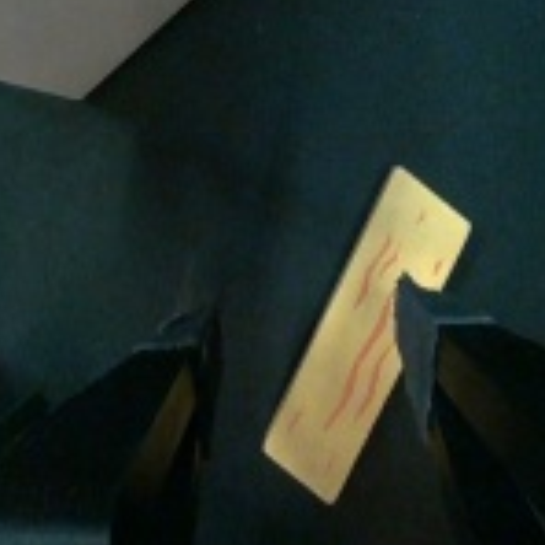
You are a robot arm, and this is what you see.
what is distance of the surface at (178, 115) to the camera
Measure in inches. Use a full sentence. From the lens, the surface at (178, 115) is about 7.4 inches away.
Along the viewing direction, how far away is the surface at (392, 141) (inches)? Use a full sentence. Judging by eye, the surface at (392, 141) is 7.1 inches from the camera.
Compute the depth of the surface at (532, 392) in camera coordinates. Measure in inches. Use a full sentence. The distance between the camera and the surface at (532, 392) comes out to 3.5 inches.
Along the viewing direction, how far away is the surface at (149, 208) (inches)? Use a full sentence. The surface at (149, 208) has a depth from the camera of 7.6 inches.
